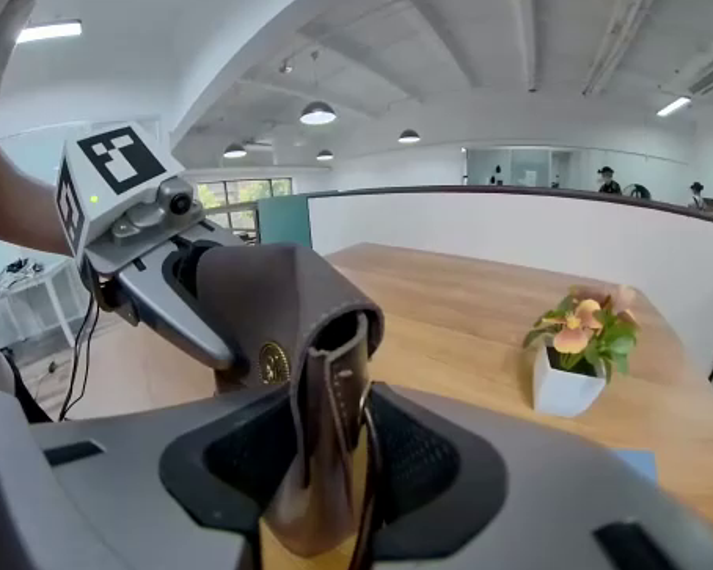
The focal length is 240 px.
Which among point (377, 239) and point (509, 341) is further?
point (377, 239)

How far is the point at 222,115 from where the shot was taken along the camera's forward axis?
13.925 ft

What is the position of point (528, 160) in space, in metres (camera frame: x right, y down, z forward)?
(4.758, -3.288, 5.229)

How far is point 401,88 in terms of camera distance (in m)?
4.48

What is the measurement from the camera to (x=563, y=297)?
1.556 ft

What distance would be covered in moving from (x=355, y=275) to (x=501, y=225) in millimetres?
504

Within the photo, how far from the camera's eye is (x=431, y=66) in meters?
3.68

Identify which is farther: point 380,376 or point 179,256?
point 380,376

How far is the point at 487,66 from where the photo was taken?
3467 millimetres

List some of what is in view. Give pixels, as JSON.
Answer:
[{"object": "round brass stud", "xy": [272, 366]}]

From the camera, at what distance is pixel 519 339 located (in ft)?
1.17

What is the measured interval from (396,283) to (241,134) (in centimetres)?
617.8

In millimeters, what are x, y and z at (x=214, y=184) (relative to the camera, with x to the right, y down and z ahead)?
(-3432, -2399, 4877)

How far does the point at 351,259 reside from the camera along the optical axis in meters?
0.82

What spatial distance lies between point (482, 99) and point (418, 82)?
1.74 m

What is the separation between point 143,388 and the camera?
0.848ft

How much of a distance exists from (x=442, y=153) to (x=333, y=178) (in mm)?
3211

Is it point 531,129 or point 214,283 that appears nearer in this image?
point 214,283
